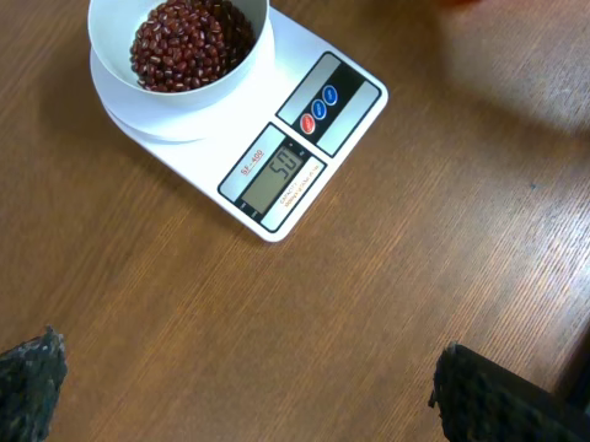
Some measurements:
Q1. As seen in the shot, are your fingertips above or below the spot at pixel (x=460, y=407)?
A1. above

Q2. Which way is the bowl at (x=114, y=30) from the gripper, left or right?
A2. left

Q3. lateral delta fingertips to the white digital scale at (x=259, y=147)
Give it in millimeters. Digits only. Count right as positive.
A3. 3

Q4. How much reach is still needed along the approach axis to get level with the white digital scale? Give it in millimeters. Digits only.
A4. 227

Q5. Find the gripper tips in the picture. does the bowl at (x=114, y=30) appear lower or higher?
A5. higher

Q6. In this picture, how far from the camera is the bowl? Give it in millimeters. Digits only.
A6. 282

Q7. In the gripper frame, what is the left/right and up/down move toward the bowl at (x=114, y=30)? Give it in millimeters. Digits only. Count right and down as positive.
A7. (-101, -71)

